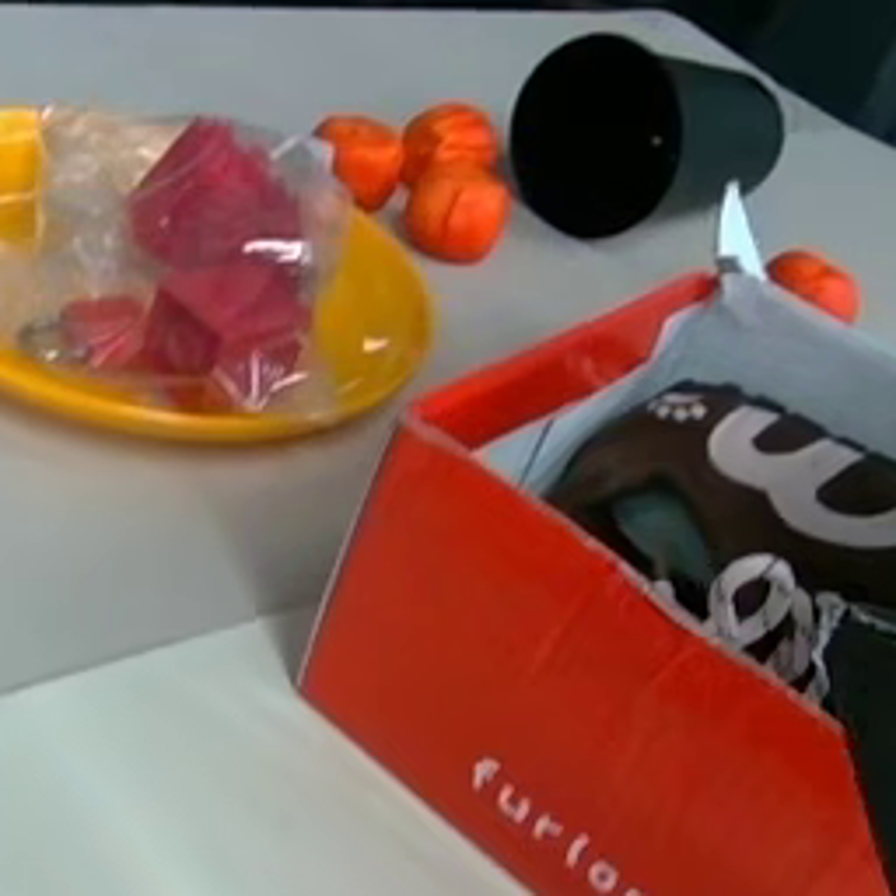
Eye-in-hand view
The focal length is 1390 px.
Looking at this photo, what's the depth of the small orange ball at (456, 204) in meters? No need to be exact. Answer in JSON. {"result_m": 0.54}
Teleop here, how wide is the small orange ball at (456, 204) so I can set the jaws in meters? No need to be exact. Answer in JSON. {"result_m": 0.04}
What's the 3D distance the red shoebox at (638, 771) to the small orange ball at (456, 204) in meters? No need to be exact. Answer in JSON. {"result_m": 0.33}
